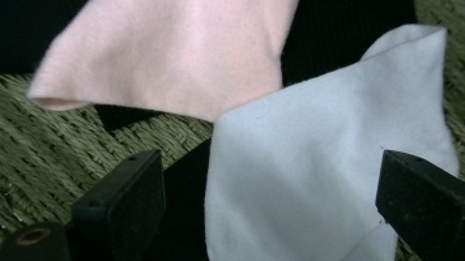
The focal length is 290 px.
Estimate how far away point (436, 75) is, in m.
0.119
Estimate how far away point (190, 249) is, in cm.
15.9
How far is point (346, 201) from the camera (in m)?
0.130
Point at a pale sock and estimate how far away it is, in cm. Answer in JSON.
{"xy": [298, 229], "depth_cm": 12.5}
